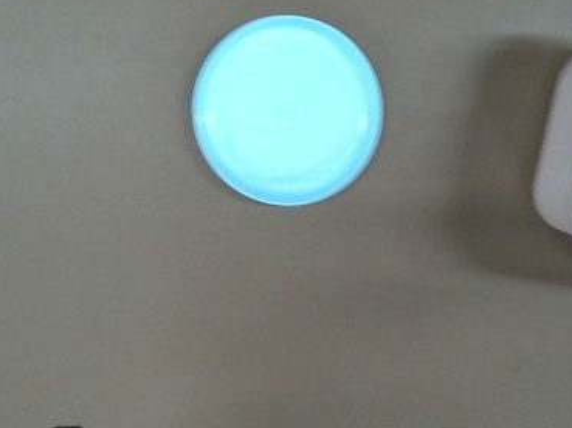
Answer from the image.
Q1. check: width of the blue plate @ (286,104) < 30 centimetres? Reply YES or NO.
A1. YES

